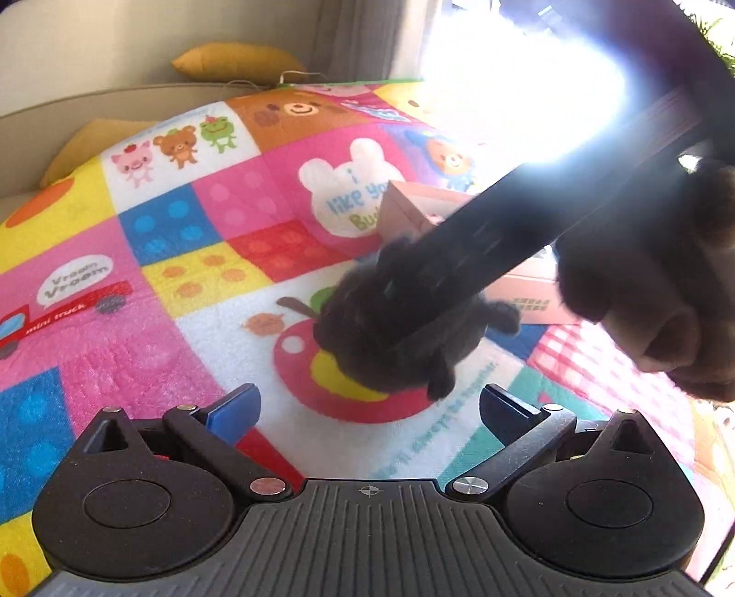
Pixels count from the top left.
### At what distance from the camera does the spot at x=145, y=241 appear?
around 304 mm

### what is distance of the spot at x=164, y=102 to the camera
around 742 mm

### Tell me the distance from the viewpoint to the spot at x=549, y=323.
around 321 mm

